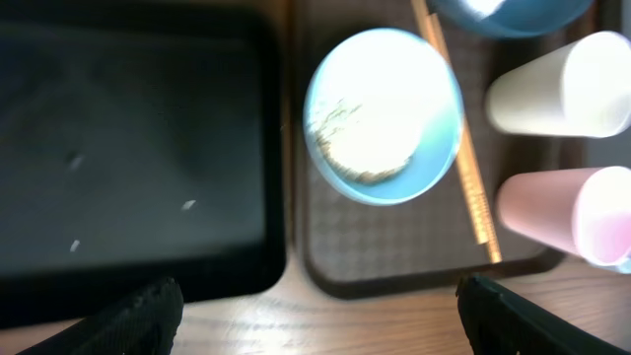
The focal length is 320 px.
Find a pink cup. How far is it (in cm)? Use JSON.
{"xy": [564, 207], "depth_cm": 23.9}
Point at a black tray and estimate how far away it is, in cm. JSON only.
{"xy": [141, 82], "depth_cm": 21.8}
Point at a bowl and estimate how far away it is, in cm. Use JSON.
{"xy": [385, 59], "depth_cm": 23.9}
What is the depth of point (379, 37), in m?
0.222
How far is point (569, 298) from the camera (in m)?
0.353
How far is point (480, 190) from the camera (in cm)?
30.6
